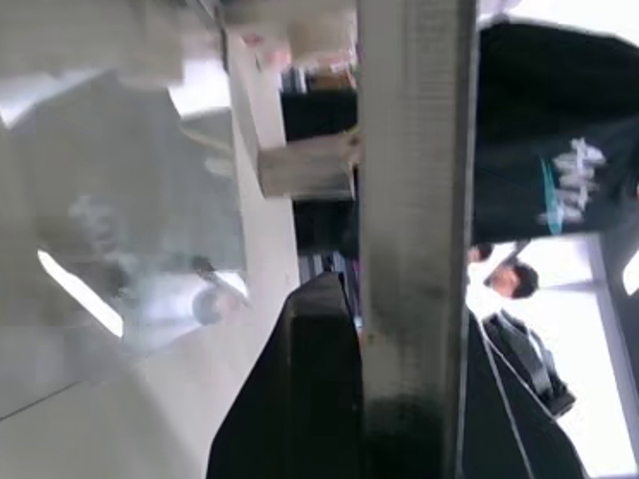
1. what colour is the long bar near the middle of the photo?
it's a silvery grey.
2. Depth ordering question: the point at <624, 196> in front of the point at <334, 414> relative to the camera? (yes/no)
No
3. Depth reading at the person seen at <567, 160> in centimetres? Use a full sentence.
Looking through the camera, the person seen at <567, 160> is about 94.3 centimetres away.
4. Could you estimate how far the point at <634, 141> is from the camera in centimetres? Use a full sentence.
Seen from the camera, the point at <634, 141> lies at a depth of 94.4 centimetres.
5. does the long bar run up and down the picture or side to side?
up and down
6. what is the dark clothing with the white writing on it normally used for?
it's for wearing on your body.
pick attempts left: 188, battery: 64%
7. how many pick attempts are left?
there are 188 pick attempts left.
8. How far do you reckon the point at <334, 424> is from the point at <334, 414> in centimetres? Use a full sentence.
Measured point to point, the point at <334, 424> and the point at <334, 414> are 0.1 centimetres apart.
